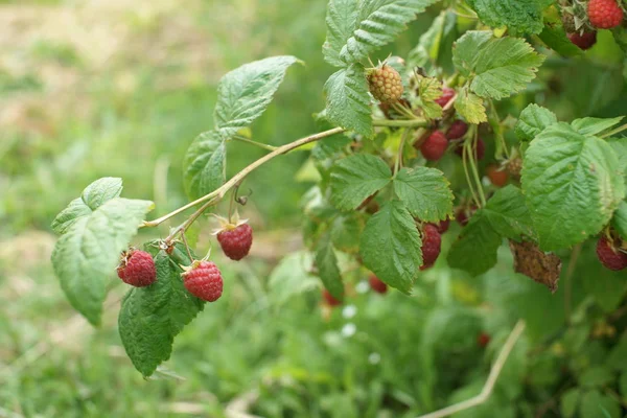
Edge to edge, the single raspberry on stem @ 204,280 spans 1.7 cm.
A gripper closing on the green leaf @ 570,185 needs an opening of about 5.3 cm.
The span of the unripe green raspberry @ 385,84 from edge to edge is 1.6 cm.
